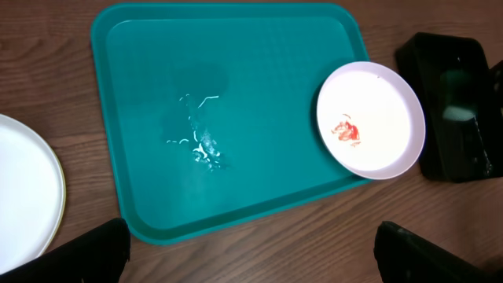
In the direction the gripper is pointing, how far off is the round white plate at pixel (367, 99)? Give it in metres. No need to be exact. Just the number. 0.34
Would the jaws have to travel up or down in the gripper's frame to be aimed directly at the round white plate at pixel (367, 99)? down
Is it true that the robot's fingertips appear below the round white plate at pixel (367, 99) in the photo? yes
